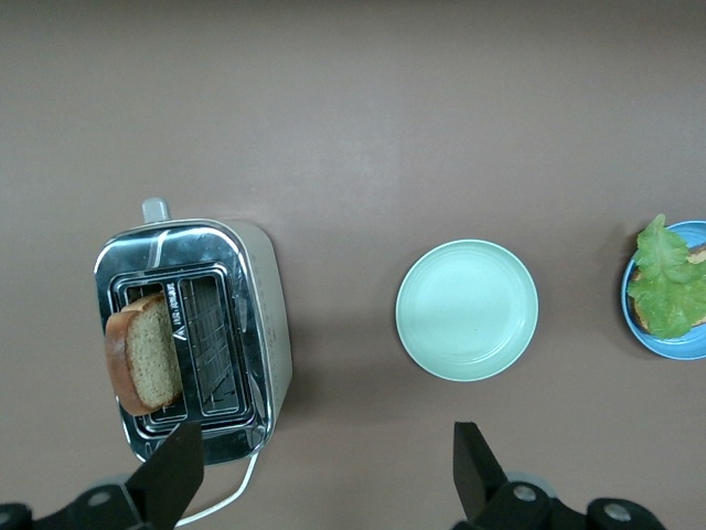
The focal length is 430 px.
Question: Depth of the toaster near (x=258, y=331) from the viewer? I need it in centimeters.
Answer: 42.0

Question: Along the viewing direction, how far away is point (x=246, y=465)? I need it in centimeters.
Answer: 61.9

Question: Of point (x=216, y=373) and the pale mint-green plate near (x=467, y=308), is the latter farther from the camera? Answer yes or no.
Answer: Yes

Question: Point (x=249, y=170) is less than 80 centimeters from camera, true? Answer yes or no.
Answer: Yes

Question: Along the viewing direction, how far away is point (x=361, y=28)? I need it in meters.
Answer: 0.567

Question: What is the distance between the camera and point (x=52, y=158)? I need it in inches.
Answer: 22.4

